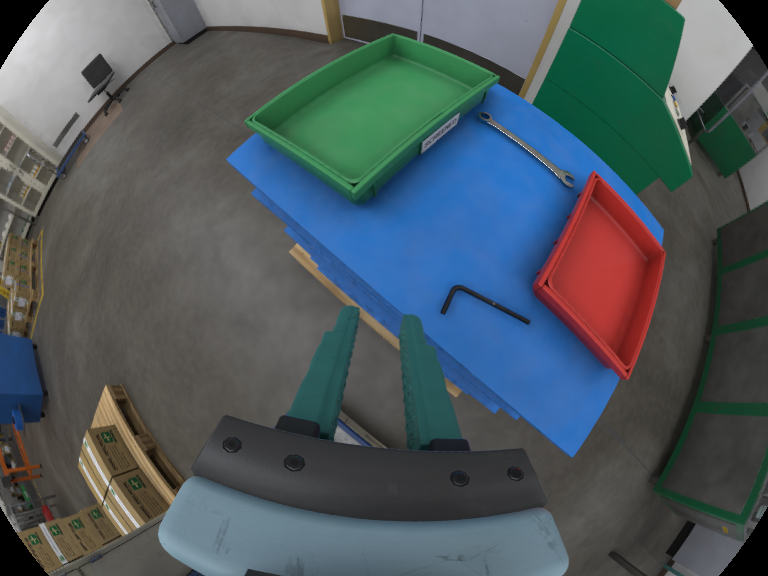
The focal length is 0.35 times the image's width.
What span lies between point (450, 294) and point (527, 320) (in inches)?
3.55

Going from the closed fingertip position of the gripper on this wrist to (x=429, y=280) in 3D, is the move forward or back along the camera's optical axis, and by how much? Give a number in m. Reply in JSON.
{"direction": "forward", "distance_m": 0.103}

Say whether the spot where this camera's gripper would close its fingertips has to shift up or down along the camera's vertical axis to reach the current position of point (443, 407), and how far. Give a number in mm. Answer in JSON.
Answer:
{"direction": "down", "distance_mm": 20}

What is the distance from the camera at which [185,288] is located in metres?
1.086

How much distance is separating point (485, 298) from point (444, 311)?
4.6 centimetres

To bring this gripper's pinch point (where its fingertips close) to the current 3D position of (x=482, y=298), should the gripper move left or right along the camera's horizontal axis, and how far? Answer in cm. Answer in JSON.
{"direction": "right", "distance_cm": 10.3}

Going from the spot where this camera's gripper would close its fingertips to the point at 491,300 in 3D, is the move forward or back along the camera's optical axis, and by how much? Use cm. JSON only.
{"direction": "forward", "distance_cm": 9.2}

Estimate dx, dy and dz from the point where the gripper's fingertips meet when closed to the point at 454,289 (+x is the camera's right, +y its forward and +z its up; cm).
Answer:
(7.4, 9.5, 2.0)

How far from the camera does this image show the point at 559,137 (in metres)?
0.317

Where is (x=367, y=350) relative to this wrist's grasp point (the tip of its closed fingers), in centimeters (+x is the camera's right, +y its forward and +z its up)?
(-6.1, 84.3, -22.0)

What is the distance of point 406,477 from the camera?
0.157ft

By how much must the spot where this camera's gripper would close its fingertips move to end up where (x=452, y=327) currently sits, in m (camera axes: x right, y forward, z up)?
(0.071, 0.092, -0.018)

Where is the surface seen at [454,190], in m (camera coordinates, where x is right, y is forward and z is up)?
(0.083, 0.293, 0.115)

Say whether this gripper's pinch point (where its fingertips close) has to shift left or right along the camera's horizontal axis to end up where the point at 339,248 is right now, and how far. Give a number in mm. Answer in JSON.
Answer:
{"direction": "left", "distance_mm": 45}

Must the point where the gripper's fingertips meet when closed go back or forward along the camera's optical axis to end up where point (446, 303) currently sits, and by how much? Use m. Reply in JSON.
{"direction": "forward", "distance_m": 0.092}

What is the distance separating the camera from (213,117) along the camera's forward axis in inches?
53.85

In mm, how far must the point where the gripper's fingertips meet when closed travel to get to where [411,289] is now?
108

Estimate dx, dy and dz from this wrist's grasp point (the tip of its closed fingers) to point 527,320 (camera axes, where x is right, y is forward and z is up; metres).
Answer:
(0.155, 0.086, -0.013)

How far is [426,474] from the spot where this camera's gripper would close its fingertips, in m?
0.120
